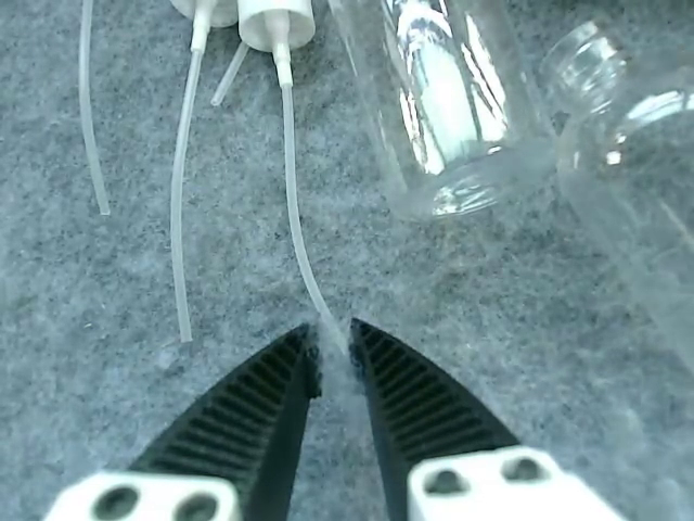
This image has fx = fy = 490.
Kindly provide the distance between the spot at (274, 363) and the spot at (75, 230). (Unit: cm) Just the number.
9.9
Could you estimate how much farther the spot at (75, 230) is from the camera than the spot at (648, 155)? (Unit: cm) Just the number.
3.5
Relative to the camera, is the spot at (527, 47) nearer than the spot at (274, 363)? Write 1 for yes and 0 for no.
0
how far away is the spot at (349, 274) from the camera in this shot
(Unit: cm) Just the number.
14.6
Could you estimate how much farther the spot at (249, 27) is from the camera than the spot at (269, 376)? (Unit: cm) Just the number.
3.7
